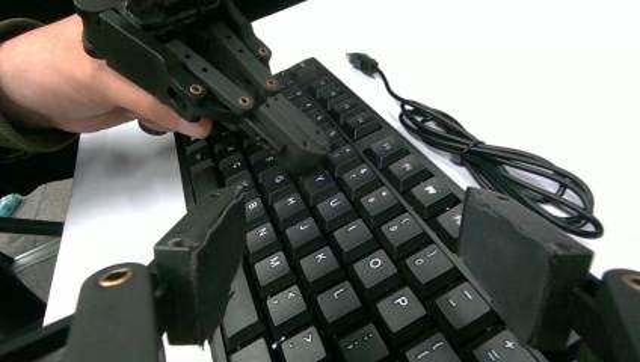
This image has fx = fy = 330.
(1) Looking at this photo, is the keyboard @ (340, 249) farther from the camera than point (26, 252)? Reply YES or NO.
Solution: NO
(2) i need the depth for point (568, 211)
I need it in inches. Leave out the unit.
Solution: 5.8
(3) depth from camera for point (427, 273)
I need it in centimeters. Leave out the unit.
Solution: 12.5
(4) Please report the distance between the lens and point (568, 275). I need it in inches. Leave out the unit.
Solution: 2.4
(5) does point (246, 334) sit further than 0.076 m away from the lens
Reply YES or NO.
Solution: YES
